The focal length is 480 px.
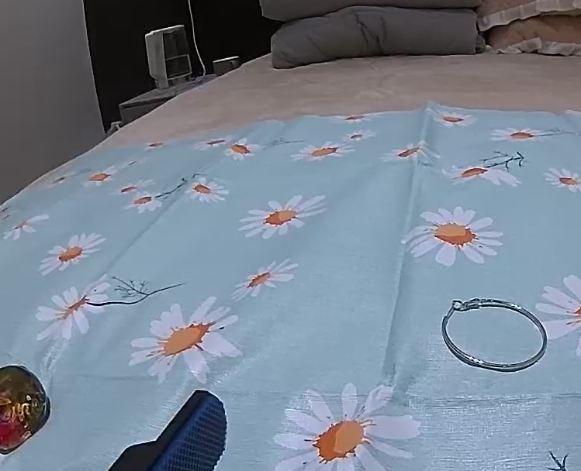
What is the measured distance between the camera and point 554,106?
536mm

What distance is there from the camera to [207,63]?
71.23 inches

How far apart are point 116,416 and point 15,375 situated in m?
0.070

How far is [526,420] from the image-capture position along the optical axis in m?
0.145

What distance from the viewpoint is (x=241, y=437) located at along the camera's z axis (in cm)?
16.7

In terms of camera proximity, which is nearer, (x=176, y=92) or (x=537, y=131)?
(x=537, y=131)

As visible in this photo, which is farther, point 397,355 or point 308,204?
point 308,204

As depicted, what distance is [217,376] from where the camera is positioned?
19.9 centimetres

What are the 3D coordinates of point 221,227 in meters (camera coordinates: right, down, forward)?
(-0.050, -0.006, 0.340)

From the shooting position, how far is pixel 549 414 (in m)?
0.143

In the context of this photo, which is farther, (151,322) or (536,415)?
(151,322)

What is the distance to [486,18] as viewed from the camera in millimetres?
1171

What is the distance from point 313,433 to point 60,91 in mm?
2104

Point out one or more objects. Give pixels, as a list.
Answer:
- red-gold glass bead [12, 407]

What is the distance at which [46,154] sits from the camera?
1.810m

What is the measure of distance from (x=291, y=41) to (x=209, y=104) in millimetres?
503

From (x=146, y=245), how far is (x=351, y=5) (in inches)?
44.00

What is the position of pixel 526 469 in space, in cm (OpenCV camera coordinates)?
(7.3, 7.7, 12.8)
